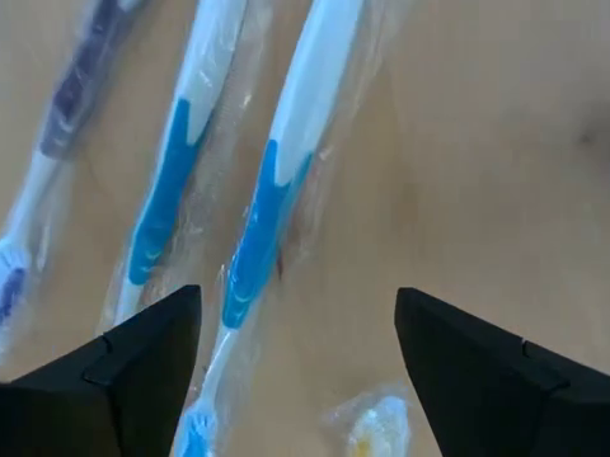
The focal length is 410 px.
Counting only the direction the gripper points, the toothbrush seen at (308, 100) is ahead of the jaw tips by 1.6 cm.
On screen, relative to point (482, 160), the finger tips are lower.
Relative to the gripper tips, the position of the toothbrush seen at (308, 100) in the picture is higher.
